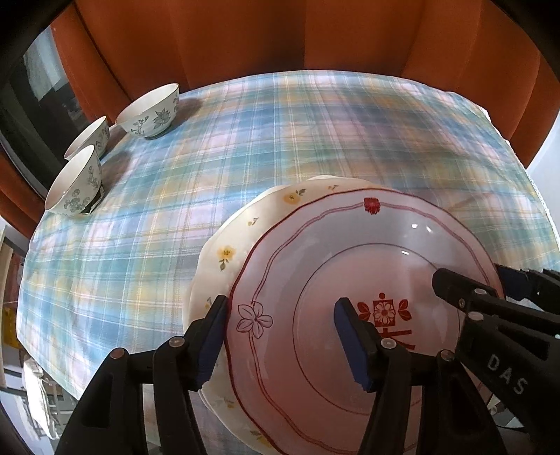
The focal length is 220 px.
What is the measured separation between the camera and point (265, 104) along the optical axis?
30.3 cm

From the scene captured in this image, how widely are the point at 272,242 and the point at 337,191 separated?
5.7 centimetres

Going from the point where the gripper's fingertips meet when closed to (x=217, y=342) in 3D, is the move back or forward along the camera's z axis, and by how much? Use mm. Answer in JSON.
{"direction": "back", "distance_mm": 42}

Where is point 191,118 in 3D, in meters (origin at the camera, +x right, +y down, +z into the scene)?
(-0.161, -0.222, 0.309)

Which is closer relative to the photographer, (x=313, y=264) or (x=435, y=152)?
(x=313, y=264)

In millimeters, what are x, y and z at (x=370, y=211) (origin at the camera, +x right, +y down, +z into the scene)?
(59, -22, 134)

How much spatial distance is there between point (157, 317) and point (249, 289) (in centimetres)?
11.2

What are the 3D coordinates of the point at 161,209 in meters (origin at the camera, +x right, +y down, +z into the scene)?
(-0.138, -0.040, 0.217)

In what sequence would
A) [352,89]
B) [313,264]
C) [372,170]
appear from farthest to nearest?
[352,89] → [372,170] → [313,264]

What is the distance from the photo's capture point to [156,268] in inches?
7.24

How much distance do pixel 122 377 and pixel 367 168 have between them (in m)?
0.26

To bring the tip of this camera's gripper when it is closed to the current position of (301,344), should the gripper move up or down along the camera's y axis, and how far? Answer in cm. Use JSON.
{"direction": "down", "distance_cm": 2.2}

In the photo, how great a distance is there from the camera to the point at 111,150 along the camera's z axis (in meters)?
0.31

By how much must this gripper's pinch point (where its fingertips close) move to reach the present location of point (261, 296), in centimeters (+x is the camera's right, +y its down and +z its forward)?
(-1.1, -0.5, -1.3)

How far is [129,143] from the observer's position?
307 millimetres

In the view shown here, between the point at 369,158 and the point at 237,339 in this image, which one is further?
the point at 369,158

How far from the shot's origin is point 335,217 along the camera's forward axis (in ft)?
0.44

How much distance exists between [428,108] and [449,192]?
9.59 inches

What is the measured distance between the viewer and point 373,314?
0.396 ft

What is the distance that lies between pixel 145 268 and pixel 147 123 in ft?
0.75

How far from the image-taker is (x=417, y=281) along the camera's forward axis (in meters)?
0.12

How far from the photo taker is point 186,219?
20.6cm

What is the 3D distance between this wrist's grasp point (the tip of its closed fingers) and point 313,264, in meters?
0.03

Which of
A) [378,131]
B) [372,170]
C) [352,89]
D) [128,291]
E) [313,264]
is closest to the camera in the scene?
[313,264]

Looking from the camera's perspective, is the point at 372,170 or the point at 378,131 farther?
the point at 378,131

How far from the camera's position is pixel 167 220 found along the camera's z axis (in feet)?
0.68

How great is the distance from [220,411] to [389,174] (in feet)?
0.86
